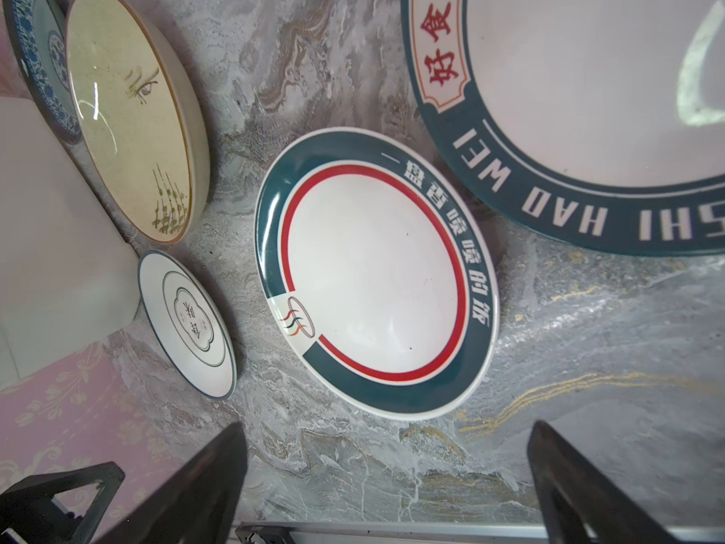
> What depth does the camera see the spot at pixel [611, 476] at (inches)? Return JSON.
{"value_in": 6.2}
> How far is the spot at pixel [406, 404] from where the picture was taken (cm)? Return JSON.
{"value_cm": 20.9}
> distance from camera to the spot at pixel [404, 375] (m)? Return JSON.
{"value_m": 0.211}
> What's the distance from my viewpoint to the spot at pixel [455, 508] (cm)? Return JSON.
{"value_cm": 23.9}
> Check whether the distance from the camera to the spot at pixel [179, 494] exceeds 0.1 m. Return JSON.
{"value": false}
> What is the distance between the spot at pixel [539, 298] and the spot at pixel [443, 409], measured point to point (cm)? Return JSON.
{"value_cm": 8.6}
